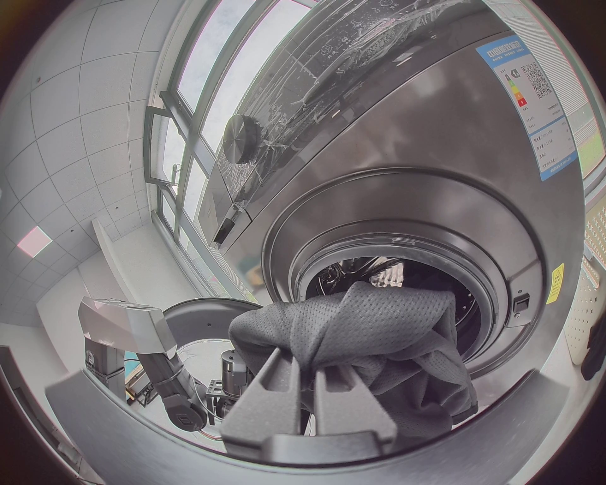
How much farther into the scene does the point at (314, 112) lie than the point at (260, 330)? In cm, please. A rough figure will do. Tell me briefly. About 4 cm.
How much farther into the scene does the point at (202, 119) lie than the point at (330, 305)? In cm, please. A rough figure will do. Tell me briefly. About 110 cm.
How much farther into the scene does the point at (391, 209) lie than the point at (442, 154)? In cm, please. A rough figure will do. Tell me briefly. About 5 cm.
